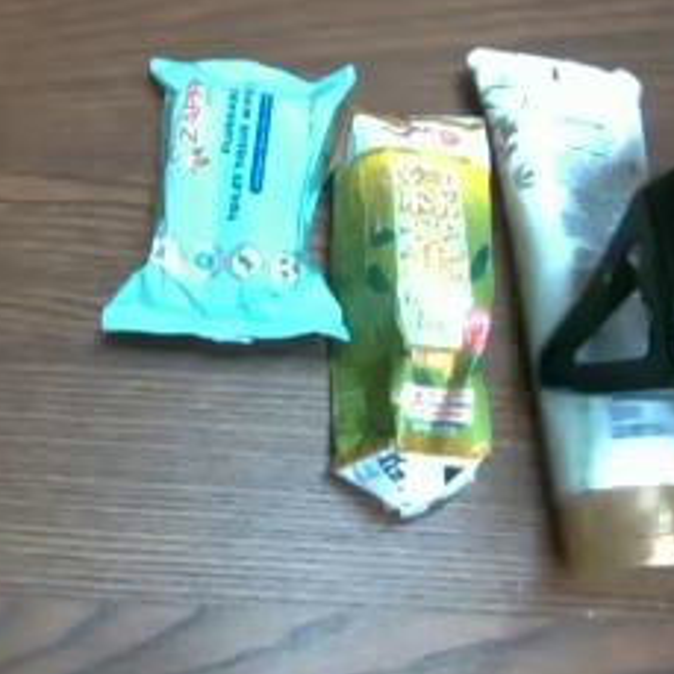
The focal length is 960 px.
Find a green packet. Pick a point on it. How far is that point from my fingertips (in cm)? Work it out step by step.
Where the fingertips would meet: pixel (230, 602), depth: about 9.5 cm
Green packet: pixel (407, 260), depth: about 32.3 cm
Ahead = object depth - fingertip depth = 32.3 - 9.5 = 22.8 cm
Right of the fingertips: about 5.7 cm
Down from the fingertips: about -3.5 cm
Total distance = sqrt(ahead^2 + right^2 + down^2) = sqrt(22.8^2 + 5.7^2 + (-3.5)^2) = 23.8 cm
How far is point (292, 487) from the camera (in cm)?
34.0
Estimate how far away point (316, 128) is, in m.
0.369
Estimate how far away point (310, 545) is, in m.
0.332
